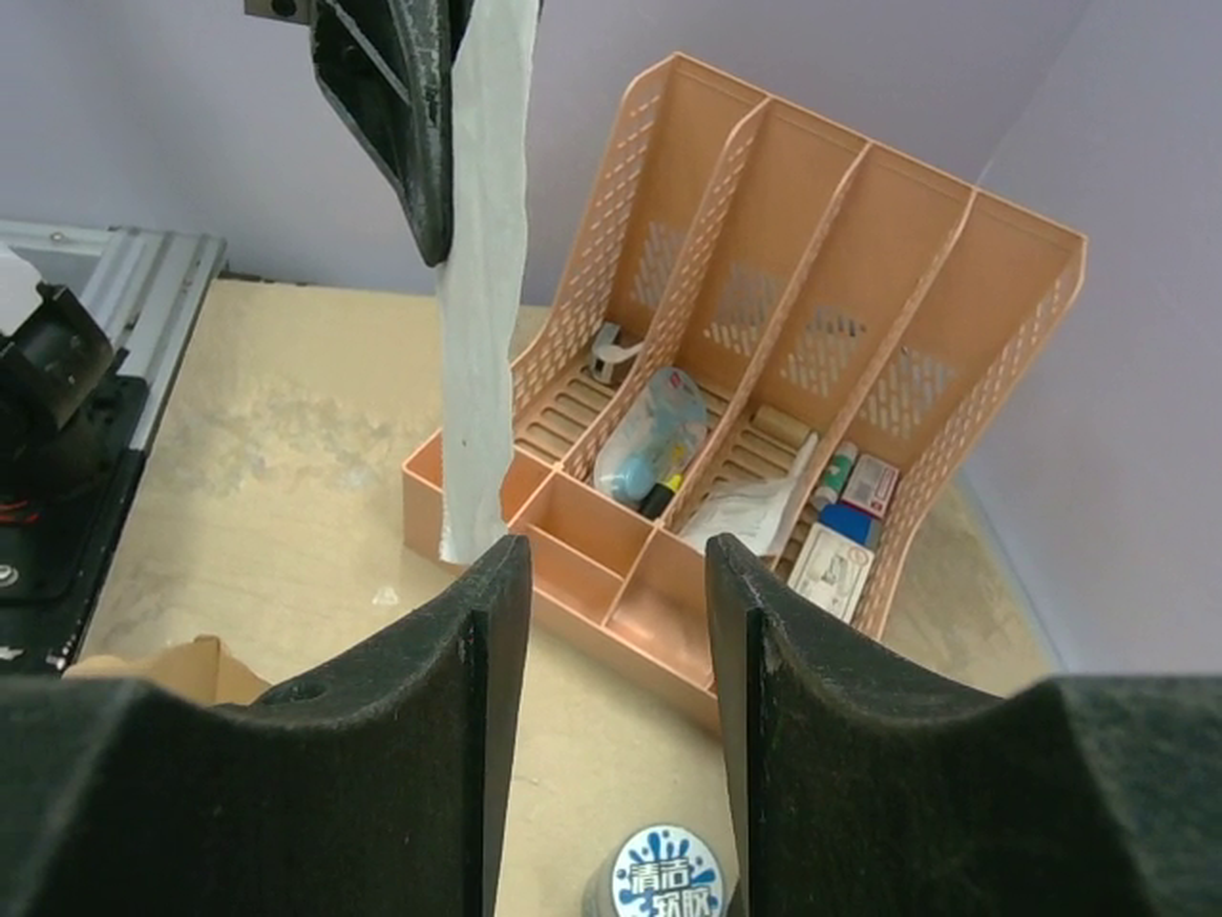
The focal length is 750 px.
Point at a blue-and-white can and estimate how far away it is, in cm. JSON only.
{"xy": [663, 874], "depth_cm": 38.4}
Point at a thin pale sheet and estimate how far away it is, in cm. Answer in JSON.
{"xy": [482, 276], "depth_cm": 16.5}
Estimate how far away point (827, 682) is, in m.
0.075
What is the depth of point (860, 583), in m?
0.571
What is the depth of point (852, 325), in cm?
62.8
